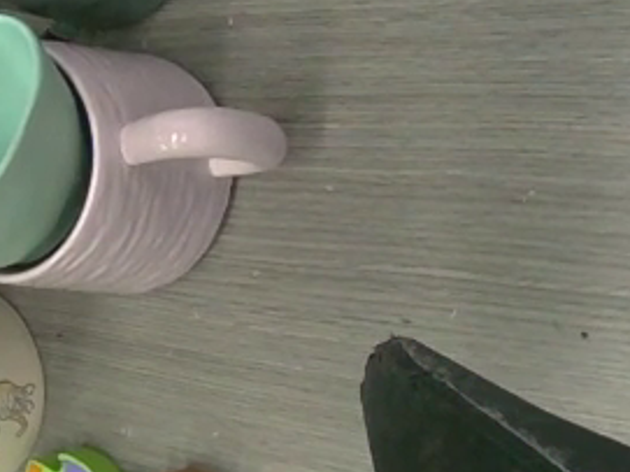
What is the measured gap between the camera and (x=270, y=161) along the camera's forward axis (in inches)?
14.55

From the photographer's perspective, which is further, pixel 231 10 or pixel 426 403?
pixel 231 10

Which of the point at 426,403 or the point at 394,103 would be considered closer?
the point at 426,403

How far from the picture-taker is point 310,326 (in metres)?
0.399

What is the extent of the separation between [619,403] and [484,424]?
0.255 meters

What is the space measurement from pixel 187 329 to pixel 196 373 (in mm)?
19

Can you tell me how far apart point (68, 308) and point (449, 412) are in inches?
13.81

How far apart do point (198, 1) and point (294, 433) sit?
0.182 meters

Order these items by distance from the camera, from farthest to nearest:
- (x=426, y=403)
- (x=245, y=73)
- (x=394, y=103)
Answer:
(x=245, y=73)
(x=394, y=103)
(x=426, y=403)

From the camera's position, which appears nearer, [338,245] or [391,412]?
[391,412]

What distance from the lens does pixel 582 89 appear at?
360mm

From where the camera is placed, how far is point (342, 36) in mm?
396

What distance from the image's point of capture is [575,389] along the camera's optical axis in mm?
359

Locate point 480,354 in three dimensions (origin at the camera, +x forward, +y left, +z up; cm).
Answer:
(37.2, -5.5, -4.1)

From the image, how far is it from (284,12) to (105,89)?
91 mm

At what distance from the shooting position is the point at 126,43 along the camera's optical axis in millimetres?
436

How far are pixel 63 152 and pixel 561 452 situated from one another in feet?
0.844

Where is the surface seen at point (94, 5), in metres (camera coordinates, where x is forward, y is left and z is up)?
(0.393, 0.088, 0.092)

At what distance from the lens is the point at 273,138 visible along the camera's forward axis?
36.6 cm

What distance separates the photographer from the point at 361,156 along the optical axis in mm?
391

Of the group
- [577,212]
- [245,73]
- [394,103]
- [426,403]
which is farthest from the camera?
[245,73]

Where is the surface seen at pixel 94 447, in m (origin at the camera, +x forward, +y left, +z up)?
(0.442, 0.099, -0.095)

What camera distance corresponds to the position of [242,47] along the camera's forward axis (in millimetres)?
413
